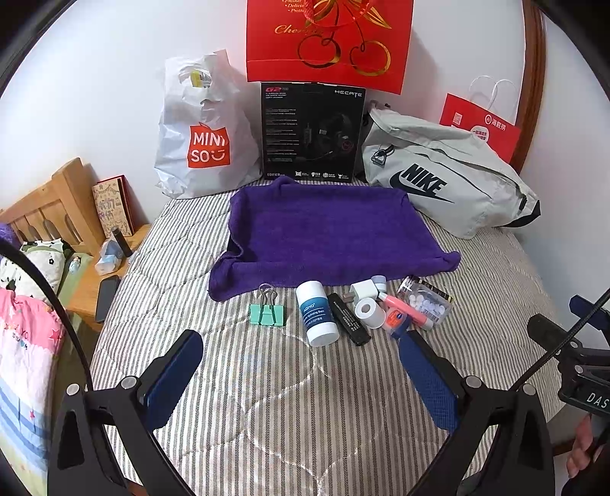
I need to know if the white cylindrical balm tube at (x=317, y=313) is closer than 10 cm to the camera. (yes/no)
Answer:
no
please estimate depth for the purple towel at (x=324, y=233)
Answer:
39.6 cm
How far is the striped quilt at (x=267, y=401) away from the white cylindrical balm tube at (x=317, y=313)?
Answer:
11.4 cm
